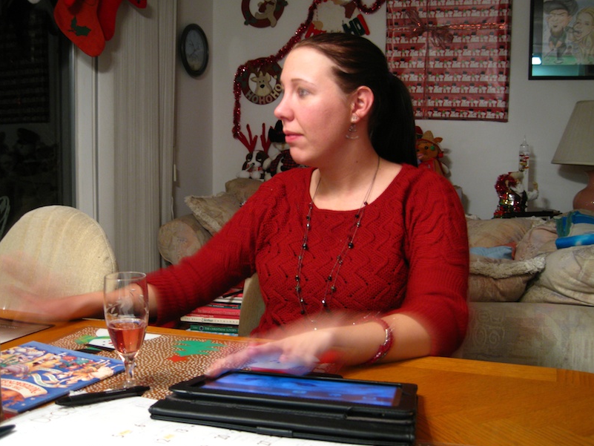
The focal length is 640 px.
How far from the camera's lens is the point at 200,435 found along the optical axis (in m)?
0.66

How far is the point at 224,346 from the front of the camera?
105 centimetres

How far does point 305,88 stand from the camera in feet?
4.41

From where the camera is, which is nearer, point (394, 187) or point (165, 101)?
point (394, 187)

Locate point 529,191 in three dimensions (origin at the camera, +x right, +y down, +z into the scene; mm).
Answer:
(1388, -186, 3780)

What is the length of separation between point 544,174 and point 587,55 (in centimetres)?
74

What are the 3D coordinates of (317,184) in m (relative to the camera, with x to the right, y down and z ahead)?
(0.05, -0.09, 1.50)

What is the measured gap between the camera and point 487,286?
211cm

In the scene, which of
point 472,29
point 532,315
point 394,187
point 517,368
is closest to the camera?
point 517,368

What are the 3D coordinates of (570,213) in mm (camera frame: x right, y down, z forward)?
(1263, -45, 2927)

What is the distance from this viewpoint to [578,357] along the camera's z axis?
1.92 m

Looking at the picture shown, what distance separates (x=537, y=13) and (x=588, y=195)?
1.14 m

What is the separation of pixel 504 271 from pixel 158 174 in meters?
2.11

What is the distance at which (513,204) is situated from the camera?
3560 mm

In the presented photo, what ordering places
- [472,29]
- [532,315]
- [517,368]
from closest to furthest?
[517,368]
[532,315]
[472,29]

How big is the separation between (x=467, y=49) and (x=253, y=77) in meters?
1.40

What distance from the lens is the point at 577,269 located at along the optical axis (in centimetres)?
200

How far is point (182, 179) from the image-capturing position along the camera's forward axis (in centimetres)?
401

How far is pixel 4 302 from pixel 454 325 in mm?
1028

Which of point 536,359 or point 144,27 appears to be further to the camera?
point 144,27

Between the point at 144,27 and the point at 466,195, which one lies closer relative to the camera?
the point at 144,27

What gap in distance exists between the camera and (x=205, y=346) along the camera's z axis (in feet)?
3.45

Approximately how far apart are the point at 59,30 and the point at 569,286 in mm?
2463
